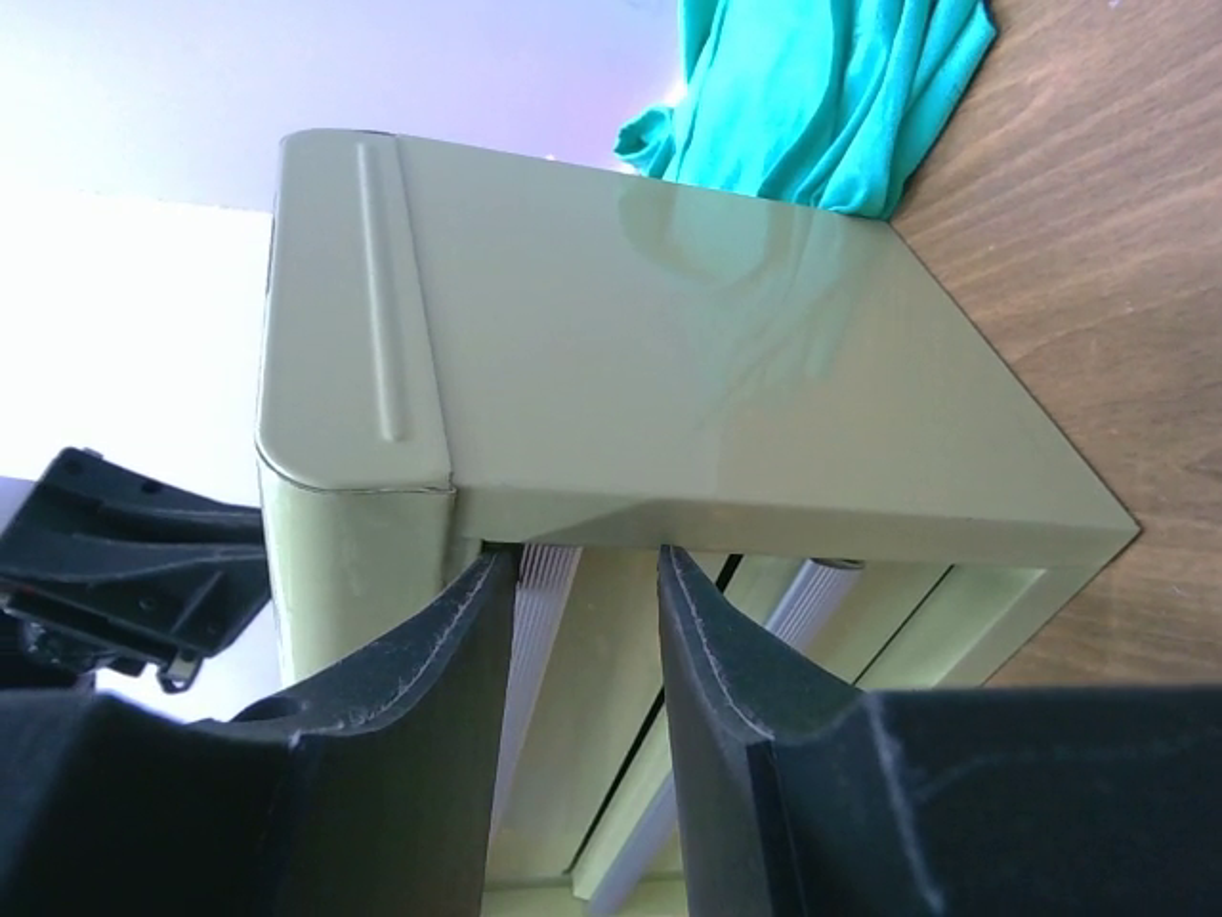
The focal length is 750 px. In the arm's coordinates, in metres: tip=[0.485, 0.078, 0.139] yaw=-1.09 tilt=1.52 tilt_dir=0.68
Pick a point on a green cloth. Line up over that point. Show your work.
Green cloth: pixel (821, 100)
Spot straight below the gripper: (585, 561)
Offset right in the image ≈ -0.011 m (as if seen from straight overhead; perspective puts the point's pixel right of the landing spot)
Offset up in the image ≈ 0.186 m
Image right, in the arm's axes = (cos(yaw), sin(yaw)) = (cos(-1.09), sin(-1.09)) = (0.462, -0.887)
Image up, in the arm's axes = (-sin(yaw), cos(yaw)) = (0.887, 0.462)
Move = offset right · image right + offset up · image up = -0.011 · (0.462, -0.887) + 0.186 · (0.887, 0.462) = (0.160, 0.096) m
Goal = tip + move = (0.485, 0.078) + (0.160, 0.096) = (0.645, 0.174) m
Distance to move = √(0.160² + 0.096²) = 0.187 m
Lined up before the move (within 0.02 m)? 0.187 ≥ 0.02, so no
